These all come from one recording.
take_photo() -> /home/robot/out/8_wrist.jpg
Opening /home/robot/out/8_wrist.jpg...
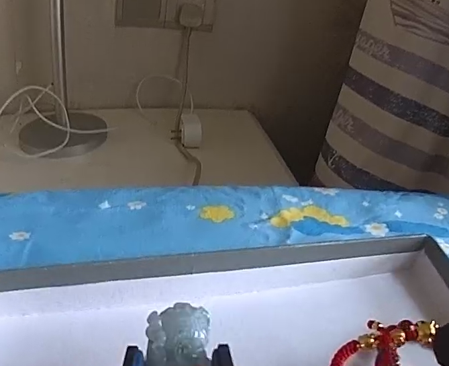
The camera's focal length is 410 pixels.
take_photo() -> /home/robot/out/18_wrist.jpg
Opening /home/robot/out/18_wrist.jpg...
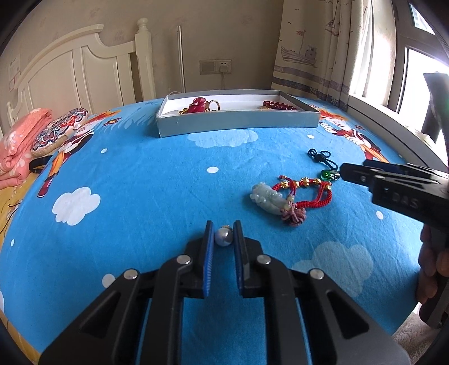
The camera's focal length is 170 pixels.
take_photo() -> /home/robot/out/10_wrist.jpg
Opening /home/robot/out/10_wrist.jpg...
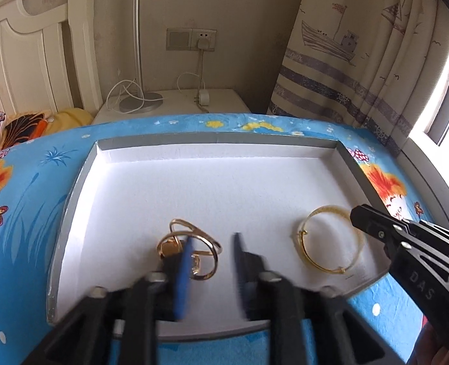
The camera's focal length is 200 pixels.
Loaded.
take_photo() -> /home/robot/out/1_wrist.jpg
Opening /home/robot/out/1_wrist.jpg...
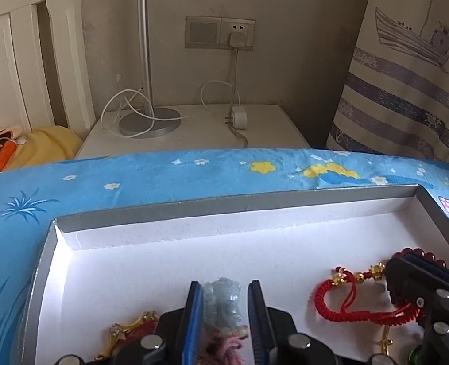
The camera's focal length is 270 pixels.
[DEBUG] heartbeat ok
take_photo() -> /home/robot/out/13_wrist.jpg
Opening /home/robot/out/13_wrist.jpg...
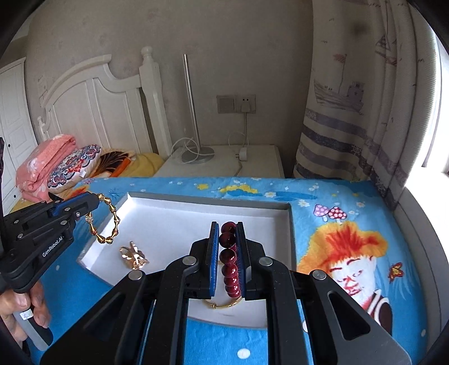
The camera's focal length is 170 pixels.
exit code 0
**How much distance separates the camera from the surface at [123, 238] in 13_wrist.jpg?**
23.8 cm

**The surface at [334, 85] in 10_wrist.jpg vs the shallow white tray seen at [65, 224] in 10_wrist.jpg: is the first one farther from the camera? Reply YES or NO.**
YES

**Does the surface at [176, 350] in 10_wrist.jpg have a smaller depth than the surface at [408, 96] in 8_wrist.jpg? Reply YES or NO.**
YES

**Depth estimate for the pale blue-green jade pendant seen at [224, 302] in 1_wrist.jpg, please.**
12.8 cm

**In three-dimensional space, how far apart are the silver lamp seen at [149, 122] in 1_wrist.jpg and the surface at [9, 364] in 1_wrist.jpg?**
56.2 cm

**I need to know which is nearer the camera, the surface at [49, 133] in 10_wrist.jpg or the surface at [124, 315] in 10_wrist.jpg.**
the surface at [124, 315] in 10_wrist.jpg

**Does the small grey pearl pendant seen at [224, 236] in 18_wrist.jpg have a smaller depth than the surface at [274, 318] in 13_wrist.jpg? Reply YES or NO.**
NO

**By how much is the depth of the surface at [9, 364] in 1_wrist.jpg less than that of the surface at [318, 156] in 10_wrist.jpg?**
14.4 cm

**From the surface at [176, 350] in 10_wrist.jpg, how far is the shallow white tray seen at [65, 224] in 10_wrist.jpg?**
11.6 cm

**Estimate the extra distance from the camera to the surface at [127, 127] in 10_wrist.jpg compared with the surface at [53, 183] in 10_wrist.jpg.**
7.6 cm

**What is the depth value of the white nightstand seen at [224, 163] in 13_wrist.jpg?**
69.3 cm

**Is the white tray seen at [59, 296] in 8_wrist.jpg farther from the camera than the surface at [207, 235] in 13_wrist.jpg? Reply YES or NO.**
NO

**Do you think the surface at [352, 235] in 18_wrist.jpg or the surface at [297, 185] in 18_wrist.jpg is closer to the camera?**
the surface at [352, 235] in 18_wrist.jpg

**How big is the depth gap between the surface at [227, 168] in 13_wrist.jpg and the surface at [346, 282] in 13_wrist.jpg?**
51.0 cm

